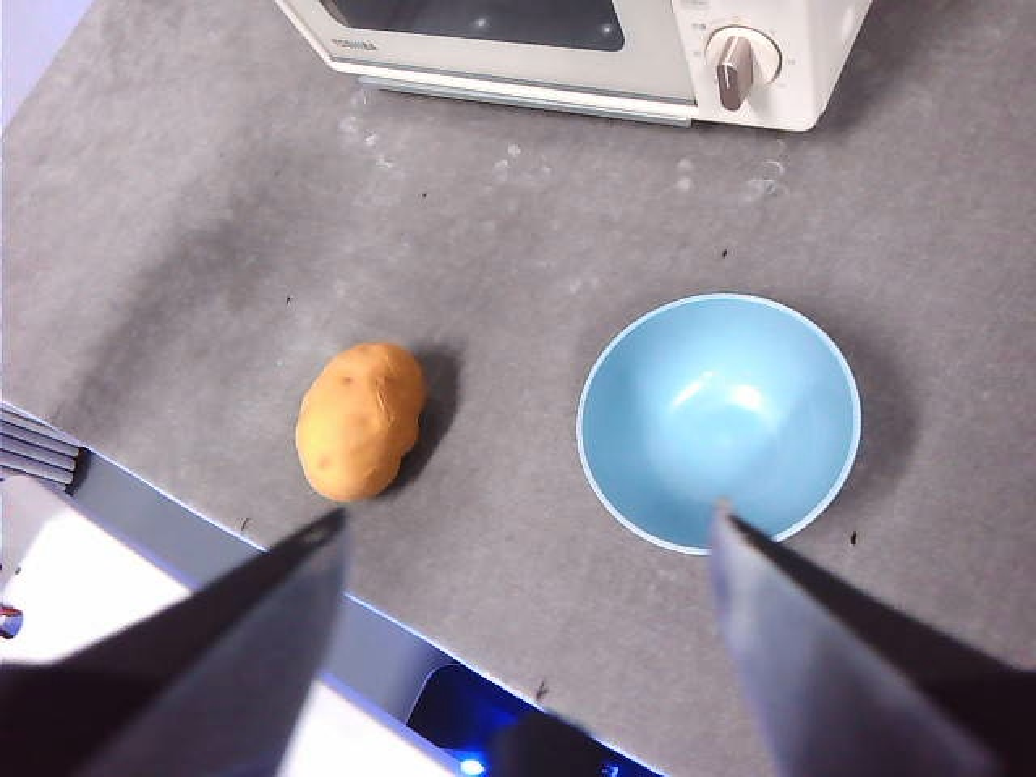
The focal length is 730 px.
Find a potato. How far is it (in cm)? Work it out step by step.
Location: (361, 420)
Edges: (318, 493), (401, 347)
Size in the image = √((401 − 318)² + (493 − 347)²) = 168 px
Real size ≈ 9.3 cm
Depth = focal length × real size / size in the image = 730 × 9.3 / 168 = 40.4 cm
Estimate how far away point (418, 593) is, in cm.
39.8
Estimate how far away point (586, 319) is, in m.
0.426
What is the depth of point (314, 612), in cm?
11.2
